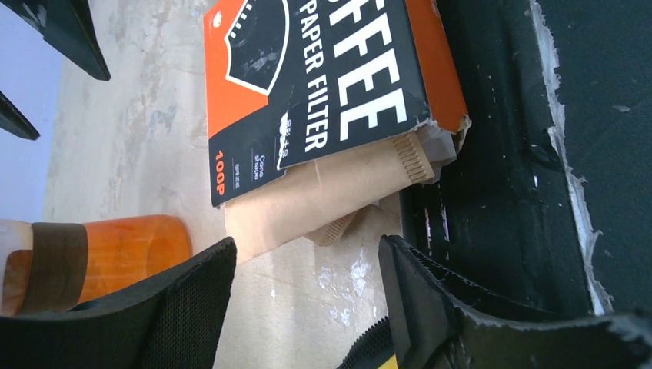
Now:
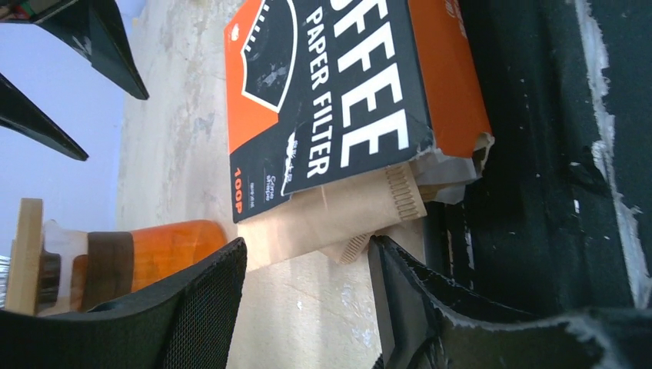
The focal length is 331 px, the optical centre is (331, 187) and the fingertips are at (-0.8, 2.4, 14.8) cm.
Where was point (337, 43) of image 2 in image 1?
[333, 31]
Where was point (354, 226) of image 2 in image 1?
[362, 195]
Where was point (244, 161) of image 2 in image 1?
[228, 144]
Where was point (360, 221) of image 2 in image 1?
[368, 189]
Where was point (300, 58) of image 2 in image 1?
[292, 45]
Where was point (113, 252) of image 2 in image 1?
[64, 245]
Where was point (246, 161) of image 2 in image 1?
[230, 143]
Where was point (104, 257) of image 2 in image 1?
[53, 250]
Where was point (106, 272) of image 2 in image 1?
[55, 267]
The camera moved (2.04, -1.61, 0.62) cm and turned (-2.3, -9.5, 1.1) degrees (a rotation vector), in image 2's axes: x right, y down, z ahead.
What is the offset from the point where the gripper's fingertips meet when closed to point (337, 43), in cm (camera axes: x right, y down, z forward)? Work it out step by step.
In image 1: (333, 31)
Lens distortion: small
With the camera's turn undone = (333, 31) rotated by (2.3, 9.5, -1.1) degrees = (386, 11)
Shift in x = 386 - 337 = 49 px
Pixels from centre = 386 - 331 = 55 px
Depth = (focal length · move right - pixels from centre · move ahead) / shift = (331 · 2.04 - 55 · 0.62) / 49 = (675.24 - 34.1) / 49 = 641.14 / 49 = 13.1 cm
Right of the camera = (x - centre x) · depth / focal length = (337 - 331) · 13.1 / 331 = 0.2 cm
Down from the camera = (y - centre y) · depth / focal length = (43 - 187) · 13.1 / 331 = -5.7 cm
From the fingertips = (right, down, depth) - fingertips = (0.2, -5.7, 13.1) - (-0.8, 2.4, 14.8) = (1.0, -8.1, -1.7) cm
Between the fingers? no
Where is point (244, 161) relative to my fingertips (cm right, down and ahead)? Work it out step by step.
In image 1: (228, 144)
Lens distortion: small
With the camera's turn undone = (228, 144) rotated by (2.3, 9.5, -1.1) degrees = (284, 134)
Shift in x = 284 - 244 = 40 px
Pixels from centre = 284 - 331 = -47 px
Depth = (focal length · move right - pixels from centre · move ahead) / shift = (331 · 2.04 - (-47) · 0.62) / 40 = (675.24 - (-29.14)) / 40 = 704.38 / 40 = 17.6 cm
Right of the camera = (x - centre x) · depth / focal length = (244 - 331) · 17.6 / 331 = -4.6 cm
Down from the camera = (y - centre y) · depth / focal length = (161 - 187) · 17.6 / 331 = -1.4 cm
From the fingertips = (right, down, depth) - fingertips = (-4.6, -1.4, 17.6) - (-0.8, 2.4, 14.8) = (-3.8, -3.8, 2.8) cm
Between the fingers? no
